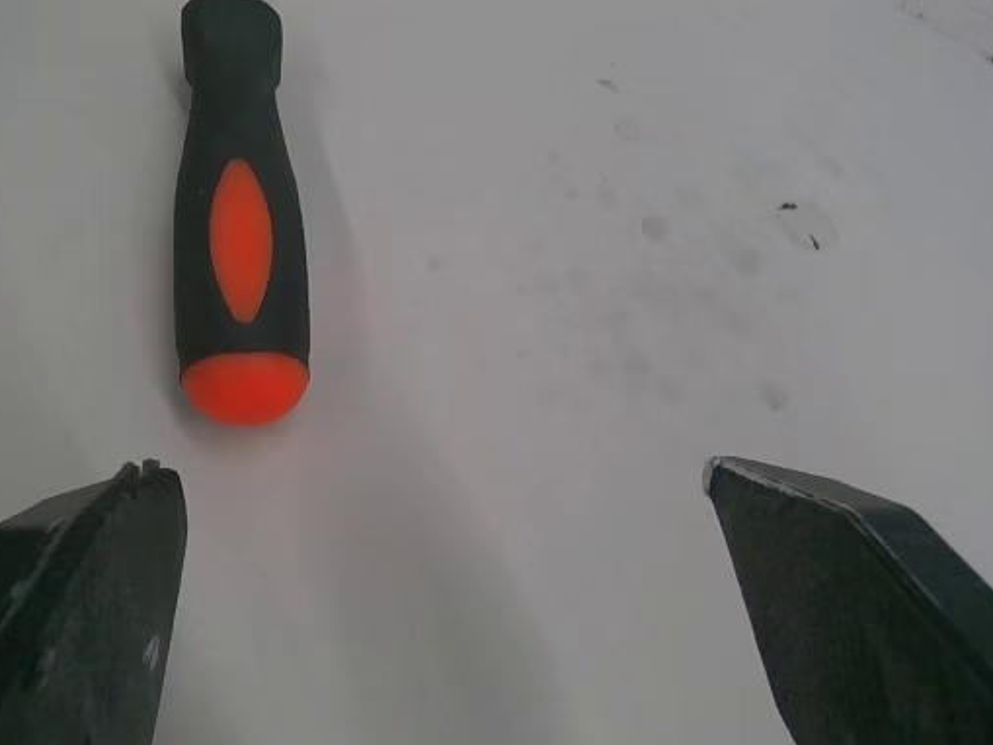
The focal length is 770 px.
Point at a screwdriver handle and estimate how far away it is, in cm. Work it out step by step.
Pixel: (240, 231)
Opposite edges: (175, 211), (298, 207)
Apparent span = √((298 − 175)² + (211 − 207)²) = 123 px
Actual span ≈ 2.2 cm
Depth = focal length × actual span / apparent span = 770 × 2.2 / 123 = 13.8 cm
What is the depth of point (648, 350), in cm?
16.8
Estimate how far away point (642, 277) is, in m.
0.175
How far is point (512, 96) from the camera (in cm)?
18.5
